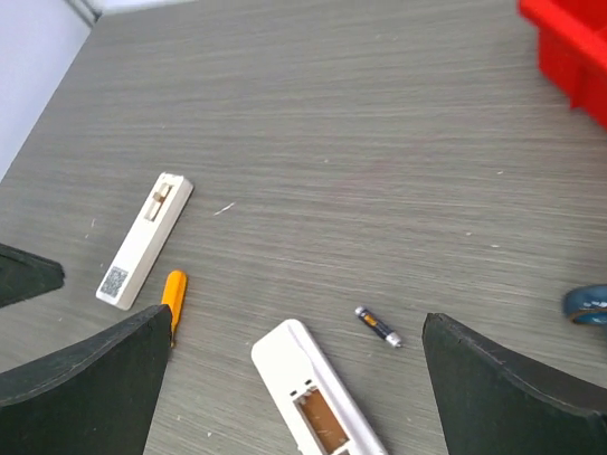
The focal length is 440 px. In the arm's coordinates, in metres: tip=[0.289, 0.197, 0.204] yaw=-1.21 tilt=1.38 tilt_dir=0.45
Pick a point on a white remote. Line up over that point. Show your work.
White remote: pixel (321, 425)
Spot straight below the gripper: (407, 410)
Offset right in the picture ≈ -0.059 m
Offset up in the picture ≈ -0.009 m
Picture right, in the arm's axes = (cos(yaw), sin(yaw)) = (cos(-1.21), sin(-1.21)) = (0.353, -0.936)
Picture up, in the arm's axes = (-sin(yaw), cos(yaw)) = (0.936, 0.353)
Move = offset right × picture right + offset up × picture up = -0.059 × (0.353, -0.936) + (-0.009) × (0.936, 0.353) = (-0.029, 0.052) m
Goal = tip + move = (0.289, 0.197) + (-0.029, 0.052) = (0.260, 0.249) m
Length of the move = √((-0.029)² + 0.052²) = 0.060 m
Already lined up (within 0.02 m)? 0.060 ≥ 0.02, so no
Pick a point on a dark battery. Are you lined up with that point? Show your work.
Dark battery: pixel (377, 326)
Spot straight below the gripper: (407, 410)
Offset right in the picture ≈ -0.014 m
Offset up in the picture ≈ 0.059 m
Picture right, in the arm's axes = (cos(yaw), sin(yaw)) = (cos(-1.21), sin(-1.21)) = (0.353, -0.936)
Picture up, in the arm's axes = (-sin(yaw), cos(yaw)) = (0.936, 0.353)
Move = offset right × picture right + offset up × picture up = -0.014 × (0.353, -0.936) + 0.059 × (0.936, 0.353) = (0.050, 0.034) m
Goal = tip + move = (0.289, 0.197) + (0.050, 0.034) = (0.339, 0.231) m
Length of the move = √(0.050² + 0.034²) = 0.060 m
Lined up (within 0.02 m)? 0.060 ≥ 0.02, so no
